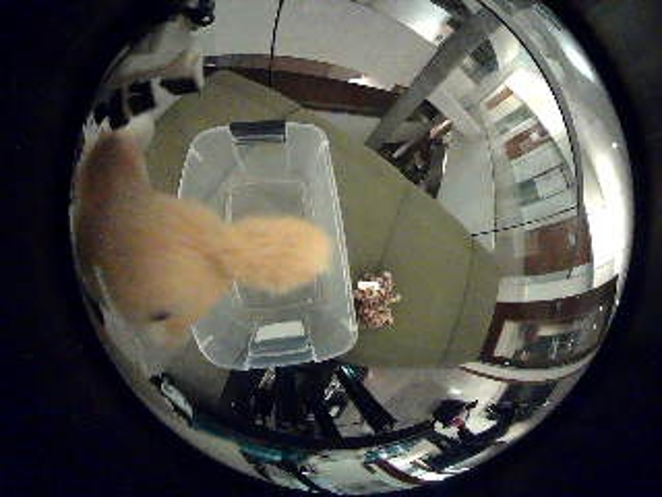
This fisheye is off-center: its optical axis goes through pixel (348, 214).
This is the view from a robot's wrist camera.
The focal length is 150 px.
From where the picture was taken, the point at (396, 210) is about 57.6 centimeters away.
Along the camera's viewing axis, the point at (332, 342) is 23.9 centimeters out.
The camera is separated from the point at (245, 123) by 25.8 centimeters.
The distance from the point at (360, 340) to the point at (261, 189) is 55.7 centimeters.
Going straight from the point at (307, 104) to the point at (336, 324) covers 415.0 centimeters.
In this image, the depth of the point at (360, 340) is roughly 40.5 centimeters.
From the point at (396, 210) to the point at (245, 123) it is 53.8 centimeters.
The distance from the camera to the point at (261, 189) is 40.8 centimeters.
